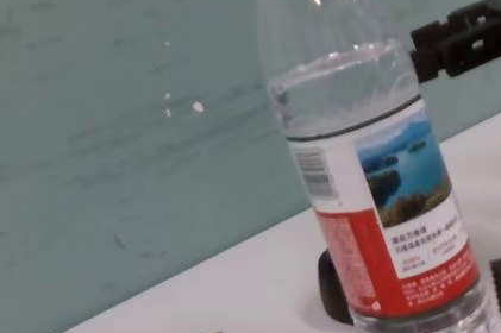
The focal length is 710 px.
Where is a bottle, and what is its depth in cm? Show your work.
Location: (339, 73)
Edges: (293, 155), (425, 111)
Apparent size = √((425 − 293)² + (155 − 111)²) = 139 px
Physical size ≈ 5.9 cm
Distance = focal length × physical size ÷ apparent size = 710 × 5.9 ÷ 139 = 30.1 cm
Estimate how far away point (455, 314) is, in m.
0.318
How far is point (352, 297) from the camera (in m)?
0.338
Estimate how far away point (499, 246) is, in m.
0.439
